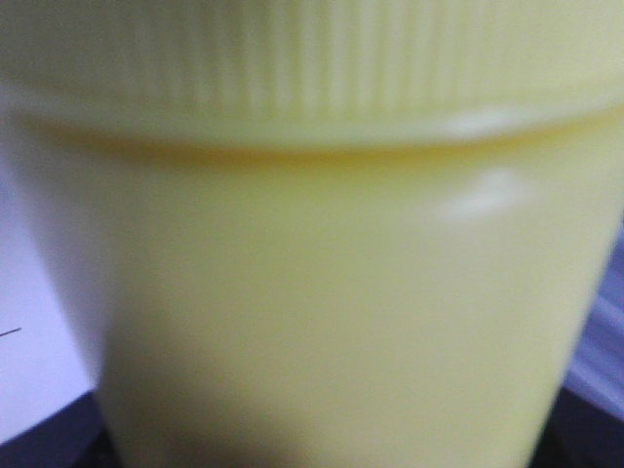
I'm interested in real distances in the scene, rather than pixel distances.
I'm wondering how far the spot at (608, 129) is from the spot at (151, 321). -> 301 mm.
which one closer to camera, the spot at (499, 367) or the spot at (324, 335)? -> The spot at (324, 335).
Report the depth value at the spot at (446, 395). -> 79 mm.
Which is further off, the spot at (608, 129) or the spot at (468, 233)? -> The spot at (608, 129).
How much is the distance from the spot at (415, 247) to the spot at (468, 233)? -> 41 mm.
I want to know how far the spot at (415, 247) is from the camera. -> 149 mm.
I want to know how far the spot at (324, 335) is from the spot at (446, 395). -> 33 mm.
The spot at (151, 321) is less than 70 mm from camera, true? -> No.
